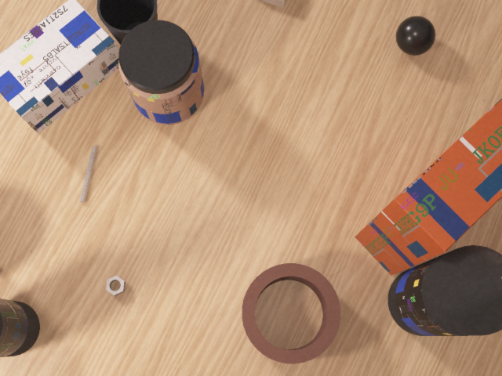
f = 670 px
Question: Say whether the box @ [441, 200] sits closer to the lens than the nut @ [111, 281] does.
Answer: yes

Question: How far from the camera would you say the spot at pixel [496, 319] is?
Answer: 533 millimeters

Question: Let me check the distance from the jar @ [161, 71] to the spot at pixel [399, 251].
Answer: 300 millimeters

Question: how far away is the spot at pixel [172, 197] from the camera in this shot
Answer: 773 millimeters

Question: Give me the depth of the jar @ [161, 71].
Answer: 688 millimeters

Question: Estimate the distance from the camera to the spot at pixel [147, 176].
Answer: 779 millimeters

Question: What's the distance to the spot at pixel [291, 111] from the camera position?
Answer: 797 millimeters

